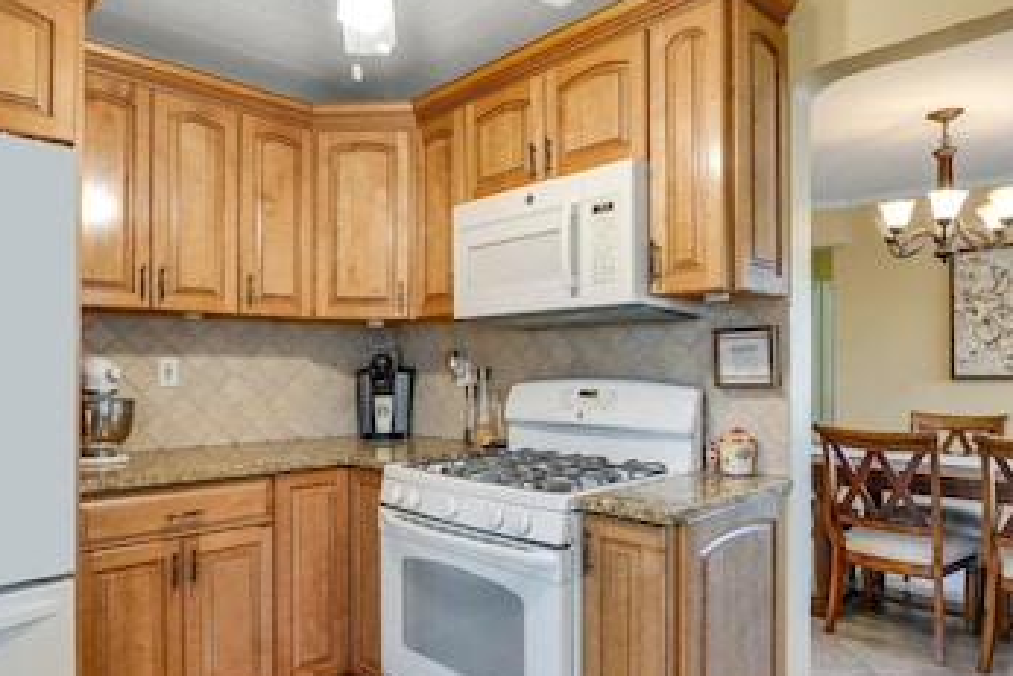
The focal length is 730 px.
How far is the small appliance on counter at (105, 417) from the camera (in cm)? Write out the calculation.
Edges: (107, 358), (107, 464)
True size ≈ 35.7 cm
Size in the image = 464 − 358 = 106 px
Depth = focal length × true size / size in the image = 730 × 35.7 / 106 = 245.9 cm
